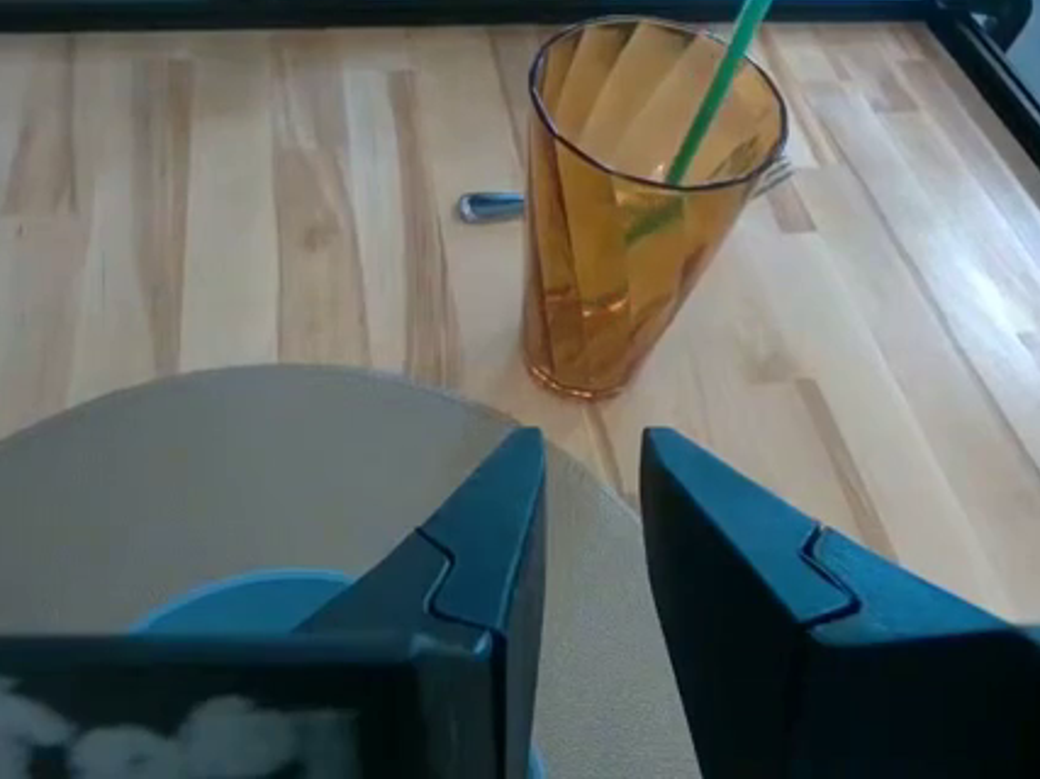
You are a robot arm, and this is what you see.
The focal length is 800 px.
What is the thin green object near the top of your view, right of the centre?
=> It is a green drinking straw.
Do you know how wide the amber tumbler at (641, 200) is in centimeters?
=> 7.6 cm.
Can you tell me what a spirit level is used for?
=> A spirit level is used to check whether a surface is perfectly horizontal or vertical.
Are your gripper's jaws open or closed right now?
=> Open
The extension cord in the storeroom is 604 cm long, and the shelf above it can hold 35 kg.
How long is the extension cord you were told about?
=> 604 cm
Please estimate the real-world length of the amber tumbler at (641, 200), taking its longest visible dimension. Use centimeters.
=> 12.9 cm.
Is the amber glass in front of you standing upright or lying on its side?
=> Standing upright
